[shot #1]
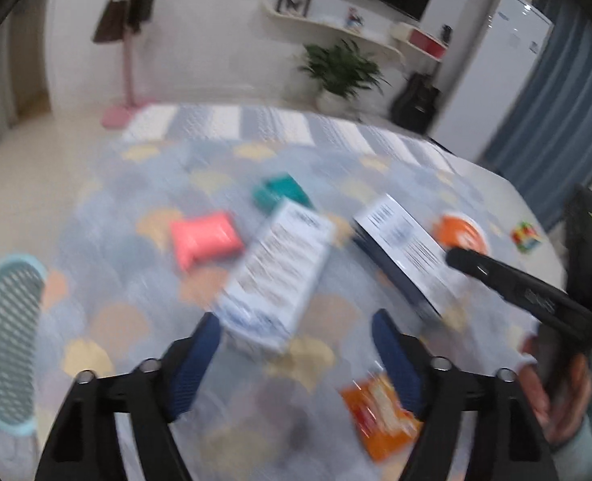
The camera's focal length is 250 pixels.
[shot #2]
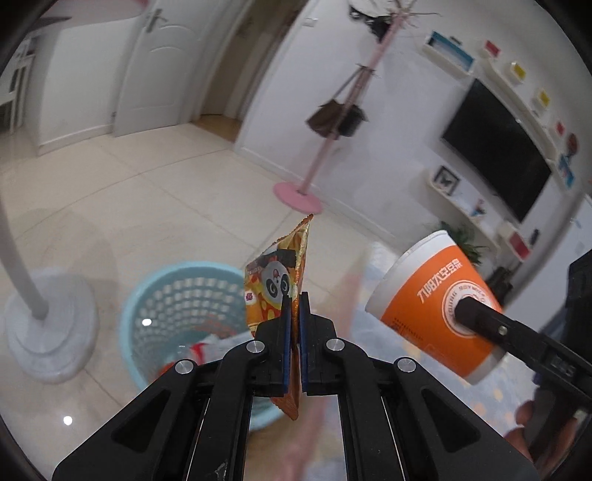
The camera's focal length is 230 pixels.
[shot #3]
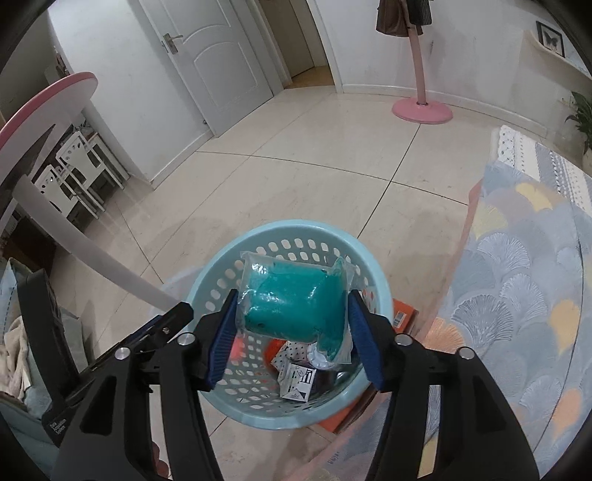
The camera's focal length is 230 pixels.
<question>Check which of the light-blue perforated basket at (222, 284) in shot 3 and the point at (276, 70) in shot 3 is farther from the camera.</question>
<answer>the point at (276, 70) in shot 3</answer>
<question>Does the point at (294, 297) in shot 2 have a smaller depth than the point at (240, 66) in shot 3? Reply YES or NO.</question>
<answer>YES</answer>
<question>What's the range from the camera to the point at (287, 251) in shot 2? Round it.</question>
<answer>13 cm</answer>
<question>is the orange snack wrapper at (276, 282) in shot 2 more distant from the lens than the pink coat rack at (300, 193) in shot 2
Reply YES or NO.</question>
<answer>NO</answer>
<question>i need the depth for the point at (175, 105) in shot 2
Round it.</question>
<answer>158 cm</answer>
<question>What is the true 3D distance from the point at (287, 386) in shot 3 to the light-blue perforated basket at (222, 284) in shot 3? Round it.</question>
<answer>18 cm</answer>
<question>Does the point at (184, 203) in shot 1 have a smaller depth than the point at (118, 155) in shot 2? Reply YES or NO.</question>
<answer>YES</answer>
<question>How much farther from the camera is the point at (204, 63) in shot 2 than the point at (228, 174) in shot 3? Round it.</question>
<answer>35 cm</answer>
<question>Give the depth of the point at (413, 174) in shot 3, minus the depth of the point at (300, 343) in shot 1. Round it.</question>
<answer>57 cm</answer>
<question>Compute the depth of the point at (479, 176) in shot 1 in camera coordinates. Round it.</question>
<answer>57 cm</answer>
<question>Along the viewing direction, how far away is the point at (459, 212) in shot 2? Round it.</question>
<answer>144 cm</answer>
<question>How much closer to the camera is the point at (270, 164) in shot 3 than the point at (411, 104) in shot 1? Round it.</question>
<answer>49 cm</answer>
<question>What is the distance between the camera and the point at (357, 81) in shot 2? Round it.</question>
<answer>106 cm</answer>
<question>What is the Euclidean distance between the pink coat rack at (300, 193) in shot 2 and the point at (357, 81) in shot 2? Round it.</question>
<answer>85 cm</answer>
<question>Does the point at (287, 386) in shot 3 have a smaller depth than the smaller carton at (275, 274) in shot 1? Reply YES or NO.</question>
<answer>NO</answer>
